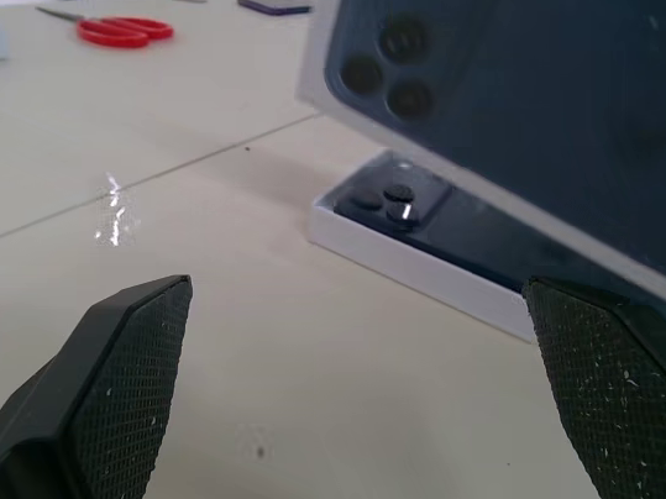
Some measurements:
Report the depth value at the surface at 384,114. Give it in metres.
0.148 metres.

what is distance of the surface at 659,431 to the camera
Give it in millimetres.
64 millimetres.

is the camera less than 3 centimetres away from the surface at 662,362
No.

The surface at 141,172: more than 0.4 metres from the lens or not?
No.

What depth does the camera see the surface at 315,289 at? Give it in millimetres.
214 millimetres.

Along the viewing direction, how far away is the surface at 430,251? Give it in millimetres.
207 millimetres.

